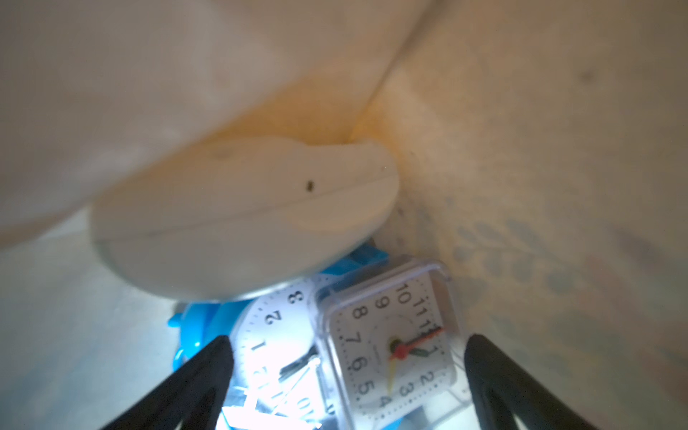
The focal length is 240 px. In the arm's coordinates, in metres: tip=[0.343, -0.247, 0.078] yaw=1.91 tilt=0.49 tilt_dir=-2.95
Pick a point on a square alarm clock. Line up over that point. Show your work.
Square alarm clock: pixel (387, 345)
Spot straight below the gripper: (346, 335)
Gap right in the picture ≈ 0.019 m
Gap up in the picture ≈ -0.007 m
Picture right, in the arm's axes = (cos(yaw), sin(yaw)) = (cos(1.91), sin(1.91)) = (-0.333, 0.943)
Picture up, in the arm's axes = (-sin(yaw), cos(yaw)) = (-0.943, -0.333)
Move = gap right · picture right + gap up · picture up = 0.019 · (-0.333, 0.943) + (-0.007) · (-0.943, -0.333) = (0.000, 0.020) m
Target = tip + move = (0.343, -0.247) + (0.000, 0.020) = (0.343, -0.227) m
Length of the move = √(0.000² + 0.020²) = 0.02000 m
Lined up already (within 0.02 m)? 0.02000 ≥ 0.02, so no
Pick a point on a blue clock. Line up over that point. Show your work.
Blue clock: pixel (203, 321)
Spot straight below the gripper: (346, 335)
Gap right in the picture ≈ -0.076 m
Gap up in the picture ≈ -0.004 m
Picture right, in the arm's axes = (cos(yaw), sin(yaw)) = (cos(1.91), sin(1.91)) = (-0.333, 0.943)
Picture up, in the arm's axes = (-sin(yaw), cos(yaw)) = (-0.943, -0.333)
Move = gap right · picture right + gap up · picture up = -0.076 · (-0.333, 0.943) + (-0.004) · (-0.943, -0.333) = (0.029, -0.070) m
Target = tip + move = (0.343, -0.247) + (0.029, -0.070) = (0.372, -0.317) m
Length of the move = √(0.029² + (-0.070)²) = 0.076 m
Lined up already (within 0.02 m)? 0.076 ≥ 0.02, so no
